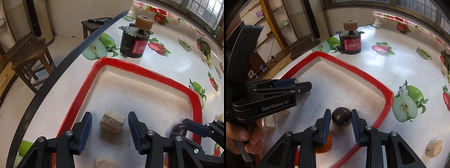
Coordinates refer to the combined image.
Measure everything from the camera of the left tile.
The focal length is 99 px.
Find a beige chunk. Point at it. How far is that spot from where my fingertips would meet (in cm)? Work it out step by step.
Where the fingertips would meet: pixel (109, 114), depth: about 13.1 cm
Beige chunk: pixel (112, 122), depth: about 11.0 cm
Ahead = object depth - fingertip depth = 11.0 - 13.1 = -2.1 cm
Right of the fingertips: about 0.4 cm
Down from the fingertips: about 0.5 cm
Distance = sqrt(ahead^2 + right^2 + down^2) = sqrt((-2.1)^2 + 0.4^2 + 0.5^2) = 2.2 cm
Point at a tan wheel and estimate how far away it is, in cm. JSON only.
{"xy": [144, 23], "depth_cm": 14.3}
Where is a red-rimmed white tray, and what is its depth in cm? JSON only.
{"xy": [148, 71], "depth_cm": 14.8}
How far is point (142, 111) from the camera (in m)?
0.142
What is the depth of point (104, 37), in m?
0.200
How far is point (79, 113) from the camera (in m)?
0.130
